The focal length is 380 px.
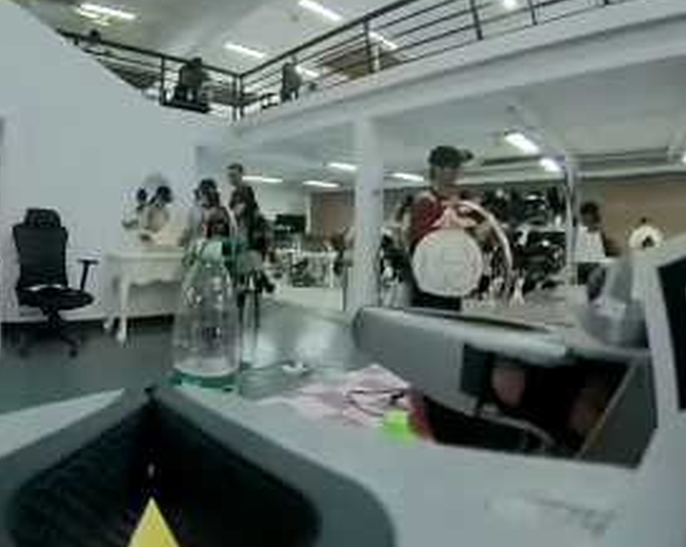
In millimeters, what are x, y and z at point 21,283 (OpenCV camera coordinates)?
(-2351, 181, 2209)

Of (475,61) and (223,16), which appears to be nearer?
(475,61)

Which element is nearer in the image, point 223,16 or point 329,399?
point 329,399

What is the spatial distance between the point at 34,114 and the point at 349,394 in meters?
3.191

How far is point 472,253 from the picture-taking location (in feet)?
2.585

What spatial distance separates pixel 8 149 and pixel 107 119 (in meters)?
0.995

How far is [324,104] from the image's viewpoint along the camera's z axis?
4.606m

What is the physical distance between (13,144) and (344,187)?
21.178 ft

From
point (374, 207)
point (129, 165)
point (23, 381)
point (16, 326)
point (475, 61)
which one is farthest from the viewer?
point (374, 207)

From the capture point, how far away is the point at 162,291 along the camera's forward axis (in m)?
3.510

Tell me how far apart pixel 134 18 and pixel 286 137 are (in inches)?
194.43

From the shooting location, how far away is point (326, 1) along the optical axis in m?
6.421

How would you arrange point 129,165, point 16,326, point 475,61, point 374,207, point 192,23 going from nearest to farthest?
point 16,326 < point 129,165 < point 475,61 < point 374,207 < point 192,23

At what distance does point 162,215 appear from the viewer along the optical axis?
3.406 m

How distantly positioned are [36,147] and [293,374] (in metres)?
2.798

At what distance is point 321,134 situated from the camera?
5.304 meters

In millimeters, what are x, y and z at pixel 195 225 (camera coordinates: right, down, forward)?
(-1356, -437, 3448)

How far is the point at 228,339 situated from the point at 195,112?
5.806m

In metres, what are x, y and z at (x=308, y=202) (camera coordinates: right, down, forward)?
(-0.688, -1.524, 8.528)

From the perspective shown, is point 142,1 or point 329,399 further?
point 142,1

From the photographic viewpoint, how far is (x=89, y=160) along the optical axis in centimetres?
272.8

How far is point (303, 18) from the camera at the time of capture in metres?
6.994

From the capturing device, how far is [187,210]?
147.60 inches
